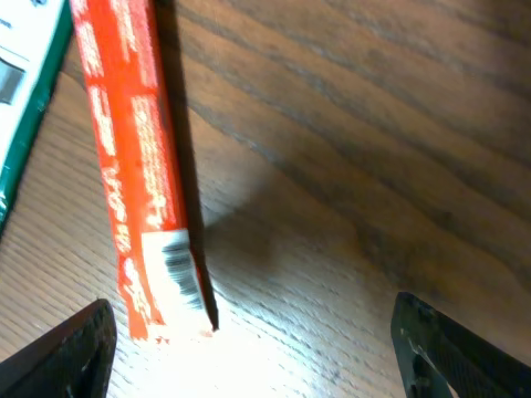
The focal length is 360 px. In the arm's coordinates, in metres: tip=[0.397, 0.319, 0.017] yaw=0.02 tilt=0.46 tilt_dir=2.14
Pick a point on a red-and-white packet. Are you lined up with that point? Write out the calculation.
Red-and-white packet: pixel (115, 28)
Where the gripper would land: (265, 300)
Error right in the image ≈ -0.043 m
Error up in the image ≈ 0.086 m
Image right, in the arm's axes = (cos(yaw), sin(yaw)) = (cos(0.02), sin(0.02)) = (1.000, 0.020)
Image up, in the arm's axes = (-sin(yaw), cos(yaw)) = (-0.020, 1.000)
Move = error right · image right + error up · image up = -0.043 · (1.000, 0.020) + 0.086 · (-0.020, 1.000) = (-0.045, 0.085) m
Target = tip + move = (0.397, 0.319) + (-0.045, 0.085) = (0.352, 0.404) m
Length of the move = √((-0.045)² + 0.085²) = 0.096 m
Lined up (within 0.02 m)? 0.096 ≥ 0.02, so no
